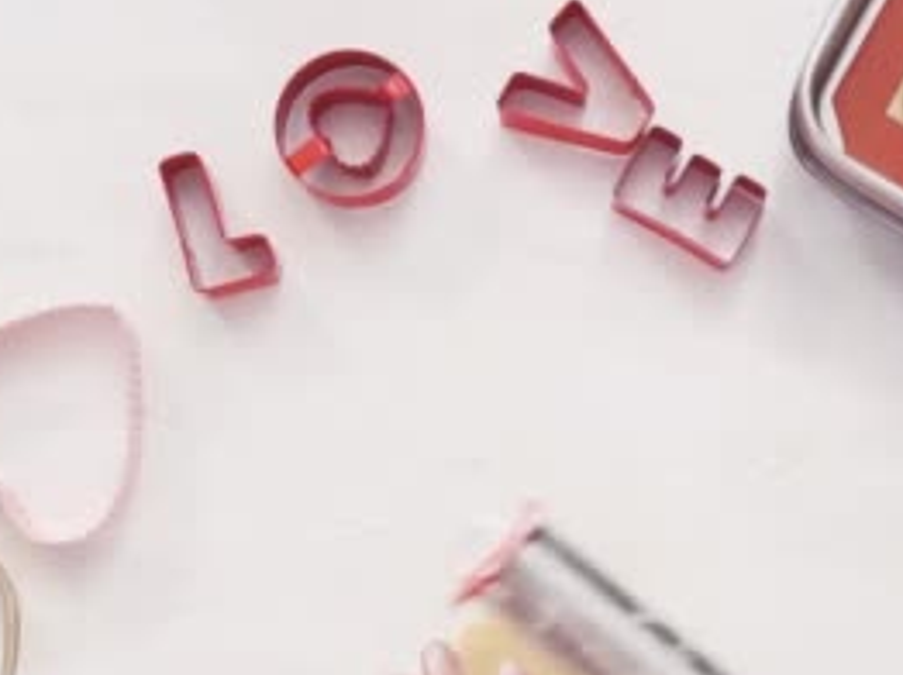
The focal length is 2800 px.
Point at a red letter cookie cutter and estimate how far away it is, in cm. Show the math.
Position in the image: (691, 201)
Edge pixels: (625, 163), (753, 235)
Apparent size = sqrt((753 - 625)^2 + (235 - 163)^2) = 147 px
True size: about 5.5 cm
Depth = focal length * true size / apparent size = 2800 * 5.5 / 147 = 104.8 cm
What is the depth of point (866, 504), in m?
1.051
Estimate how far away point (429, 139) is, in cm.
105.5
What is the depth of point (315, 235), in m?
1.055
